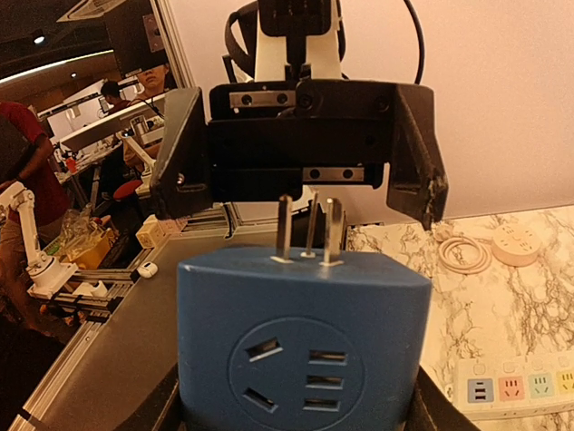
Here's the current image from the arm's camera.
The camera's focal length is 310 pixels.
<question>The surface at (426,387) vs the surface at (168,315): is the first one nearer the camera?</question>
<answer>Yes</answer>
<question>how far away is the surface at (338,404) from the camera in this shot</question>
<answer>63 mm</answer>
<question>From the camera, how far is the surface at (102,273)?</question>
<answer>782 mm</answer>
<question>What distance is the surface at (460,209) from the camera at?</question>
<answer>697 mm</answer>
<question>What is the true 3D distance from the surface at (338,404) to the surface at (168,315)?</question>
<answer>613 mm</answer>
